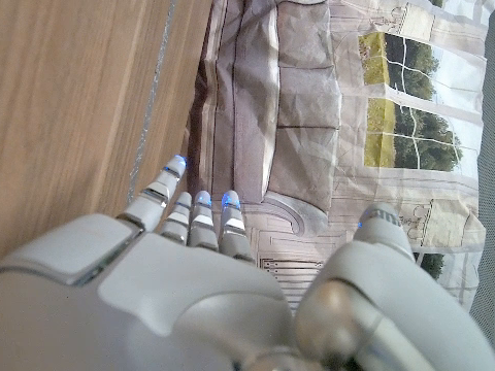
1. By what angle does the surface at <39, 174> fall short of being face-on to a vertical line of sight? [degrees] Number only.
0
